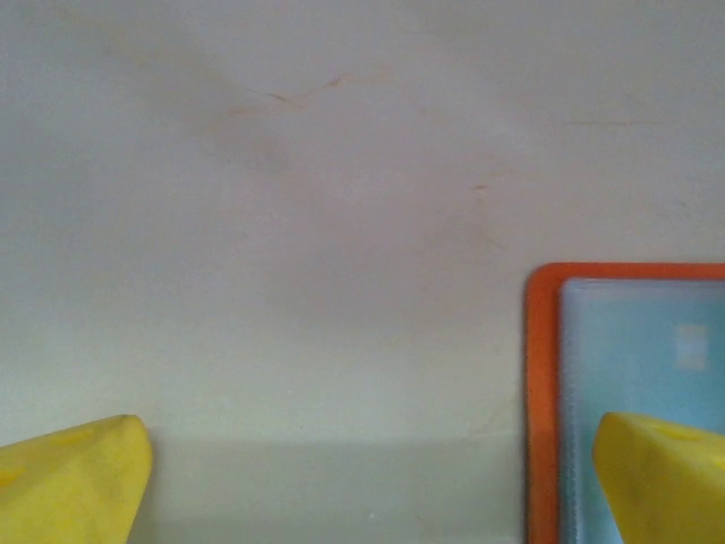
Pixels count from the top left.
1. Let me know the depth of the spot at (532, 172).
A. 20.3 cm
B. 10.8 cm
B
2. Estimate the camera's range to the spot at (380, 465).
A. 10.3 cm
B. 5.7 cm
A
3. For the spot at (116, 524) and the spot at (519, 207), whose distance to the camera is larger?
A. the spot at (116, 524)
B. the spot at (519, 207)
B
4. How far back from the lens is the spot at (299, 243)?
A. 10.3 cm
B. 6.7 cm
A
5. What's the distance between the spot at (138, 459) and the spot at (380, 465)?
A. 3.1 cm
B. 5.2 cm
B
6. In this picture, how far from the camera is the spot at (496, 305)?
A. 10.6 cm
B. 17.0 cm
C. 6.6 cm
A
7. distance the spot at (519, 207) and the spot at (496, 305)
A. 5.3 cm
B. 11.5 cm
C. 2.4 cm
C
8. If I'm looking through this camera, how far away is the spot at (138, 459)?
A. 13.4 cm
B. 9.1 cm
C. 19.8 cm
B
